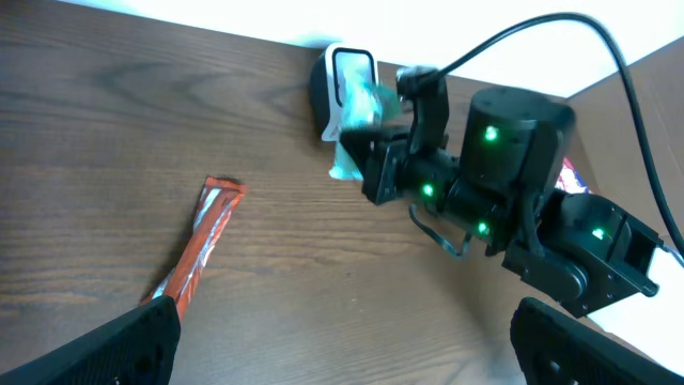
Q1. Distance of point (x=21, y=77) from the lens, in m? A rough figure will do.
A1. 0.37

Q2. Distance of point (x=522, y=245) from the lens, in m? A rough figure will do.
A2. 0.26

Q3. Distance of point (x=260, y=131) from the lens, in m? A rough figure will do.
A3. 0.49

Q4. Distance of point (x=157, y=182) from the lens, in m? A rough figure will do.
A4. 0.40

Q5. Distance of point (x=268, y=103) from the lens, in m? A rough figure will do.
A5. 0.51

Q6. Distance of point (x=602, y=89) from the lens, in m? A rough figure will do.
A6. 0.89

